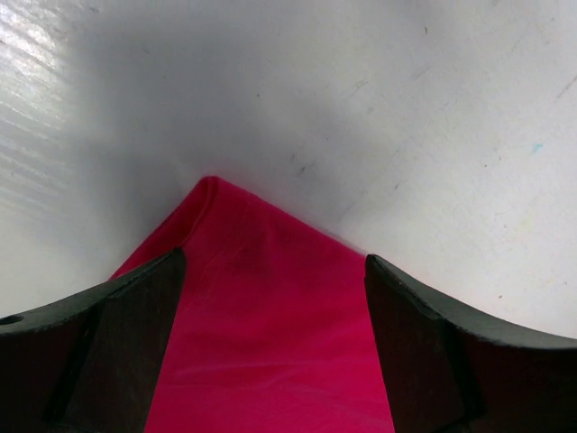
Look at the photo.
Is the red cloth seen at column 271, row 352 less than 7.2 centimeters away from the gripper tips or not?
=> no
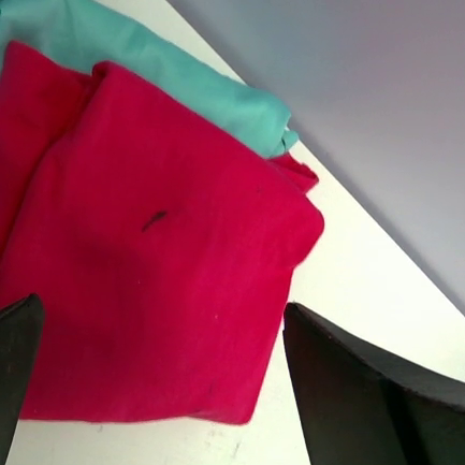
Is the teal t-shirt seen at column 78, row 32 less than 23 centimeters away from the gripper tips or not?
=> yes
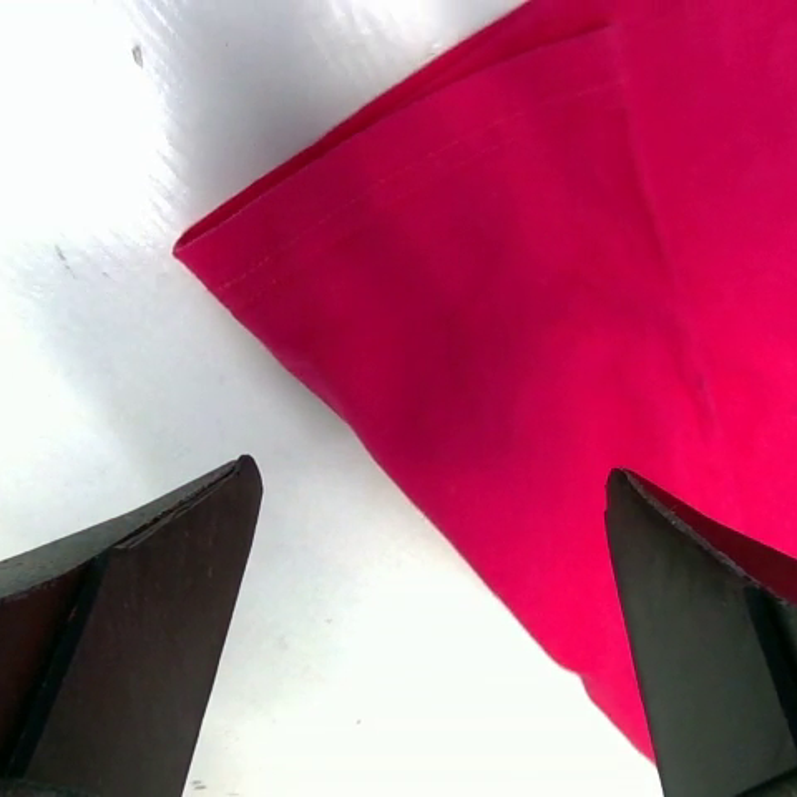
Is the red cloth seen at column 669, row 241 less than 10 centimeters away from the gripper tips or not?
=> no
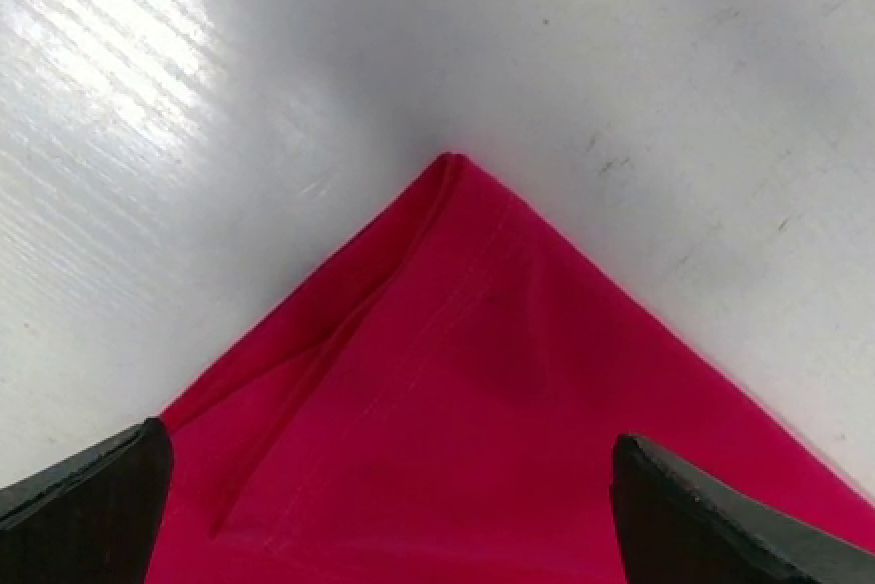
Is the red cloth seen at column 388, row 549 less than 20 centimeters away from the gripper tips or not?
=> yes
